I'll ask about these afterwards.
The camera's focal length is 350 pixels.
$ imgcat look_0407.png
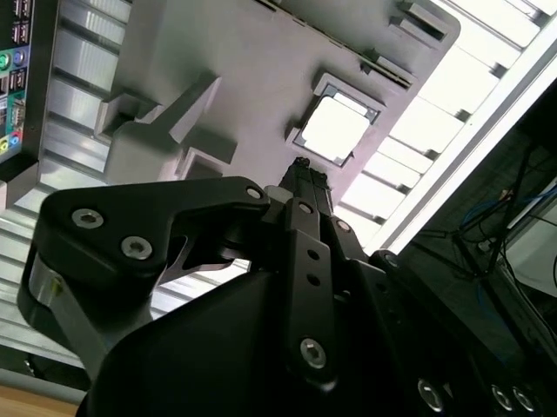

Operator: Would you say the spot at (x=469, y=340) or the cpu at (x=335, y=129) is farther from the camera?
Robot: The cpu at (x=335, y=129) sits farther back.
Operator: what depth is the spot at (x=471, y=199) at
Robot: The depth is 123.3 cm.
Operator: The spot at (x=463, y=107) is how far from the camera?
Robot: I'd say 28.0 cm.
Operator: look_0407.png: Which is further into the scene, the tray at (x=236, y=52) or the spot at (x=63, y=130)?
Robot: It would be the spot at (x=63, y=130).
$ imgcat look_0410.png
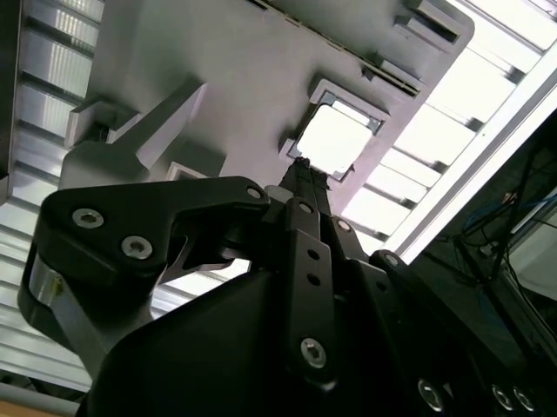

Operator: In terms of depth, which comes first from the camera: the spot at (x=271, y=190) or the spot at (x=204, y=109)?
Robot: The spot at (x=271, y=190) is nearer the lens.
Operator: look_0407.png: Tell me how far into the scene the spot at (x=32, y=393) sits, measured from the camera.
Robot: It's 80.9 cm away.
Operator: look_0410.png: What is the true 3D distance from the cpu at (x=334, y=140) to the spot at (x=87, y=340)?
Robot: About 20.8 cm apart.
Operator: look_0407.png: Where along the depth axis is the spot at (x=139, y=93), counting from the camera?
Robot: Depth: 27.8 cm.
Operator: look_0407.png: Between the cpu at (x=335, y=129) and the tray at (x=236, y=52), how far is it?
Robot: roughly 9.6 cm
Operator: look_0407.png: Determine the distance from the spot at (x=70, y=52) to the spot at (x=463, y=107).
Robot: Somewhere around 31.7 cm.
